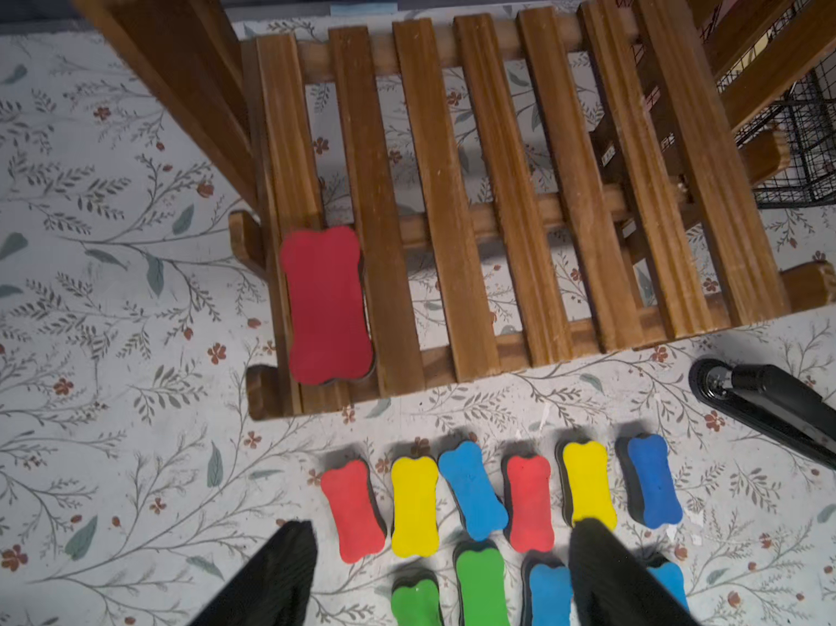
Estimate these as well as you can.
> Estimate the left/right move needed to align the gripper with the red eraser at pixel (x=332, y=353).
Left 4.8 cm.
> The green eraser at pixel (x=416, y=598): lateral and vertical shift needed to align the TCP?
Left 1.5 cm / down 22.0 cm.
> Tell me which way, left or right, the TCP should go for the blue eraser at pixel (x=460, y=463).
Right.
> How much do I need to move up or down, in my own frame, to center the gripper on the red eraser at pixel (x=332, y=353)?
Up 0.2 cm.
